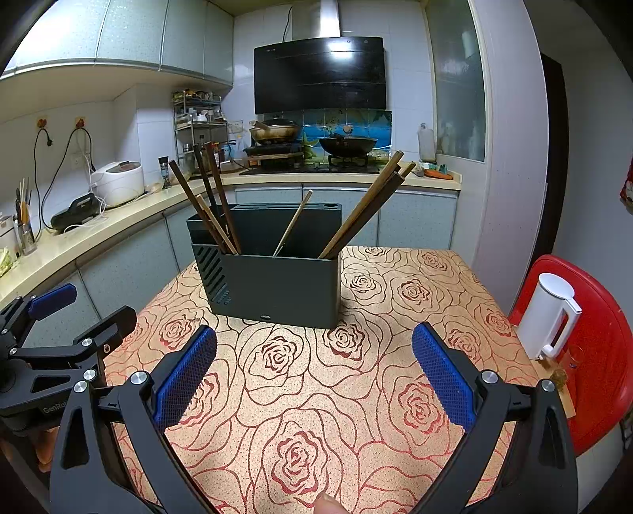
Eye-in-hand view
### At what distance from the camera does the spot at 169,214 appear (inches)? Roughly is fine. Tell me briefly.
In camera coordinates, the spot at 169,214 has a depth of 33 in.

### Depth reading at the spot at 224,181 (inches)? Roughly is fine. Tell me briefly.
The spot at 224,181 has a depth from the camera of 46 in.

### What's the z-distance of the spot at 401,217 from the camera (inches)? Roughly is fine. Tell me briefly.
From the lens, the spot at 401,217 is about 43 in away.

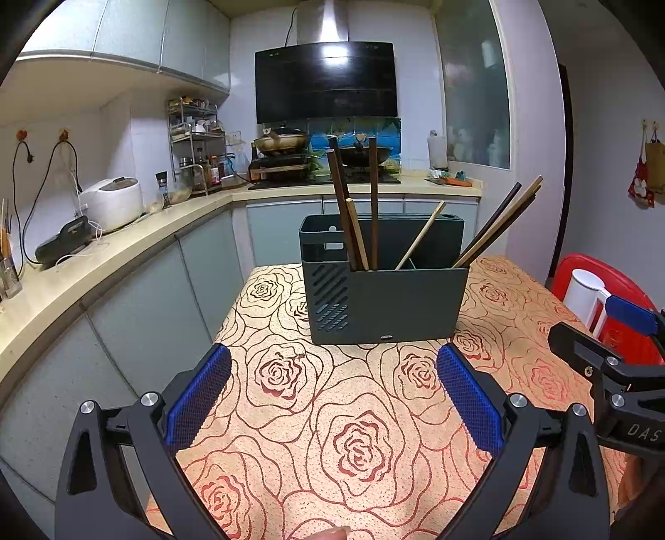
### At what distance from the camera does the spot at 367,61 appear (inches)? Roughly is fine. Tell me briefly.
In camera coordinates, the spot at 367,61 has a depth of 44 in.

### Depth reading at the spot at 247,92 (inches)? Roughly is fine. Tell me briefly.
The spot at 247,92 has a depth from the camera of 52 in.

### What's the z-distance of the spot at 299,143 from the camera (inches)? Roughly is fine. Tell me briefly.
From the lens, the spot at 299,143 is about 47 in away.

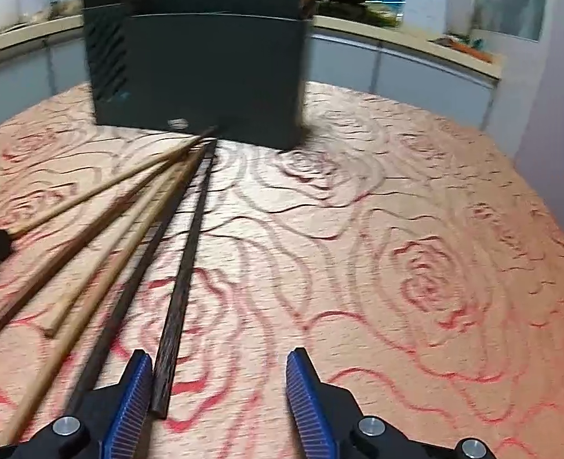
### At what distance from the camera does the spot at 105,260 appear (inches)? Roughly is fine. Tell me briefly.
In camera coordinates, the spot at 105,260 has a depth of 7 in.

### Depth reading at the spot at 467,177 (inches)? Roughly is fine. Tell me briefly.
The spot at 467,177 has a depth from the camera of 13 in.

### What's the z-distance of the spot at 37,118 from the camera (inches)? Roughly is fine. Tell me briefly.
From the lens, the spot at 37,118 is about 13 in away.

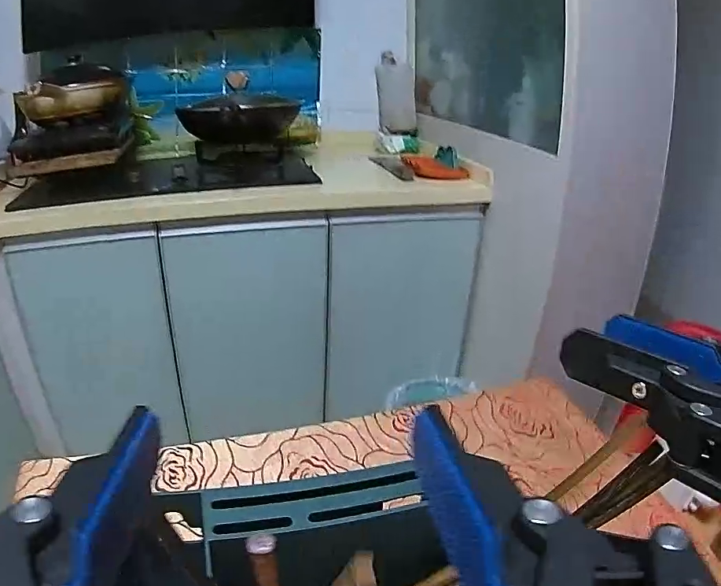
### At what distance from the camera does the spot at 86,174 appear (inches)? Roughly is fine. Tell me briefly.
In camera coordinates, the spot at 86,174 has a depth of 43 in.

### Depth reading at the spot at 206,75 (inches)? Roughly is fine. Tell me briefly.
The spot at 206,75 has a depth from the camera of 51 in.

### What's the z-distance of the spot at 156,381 from the camera (inches)? Roughly is fine. Tell me briefly.
From the lens, the spot at 156,381 is about 43 in away.

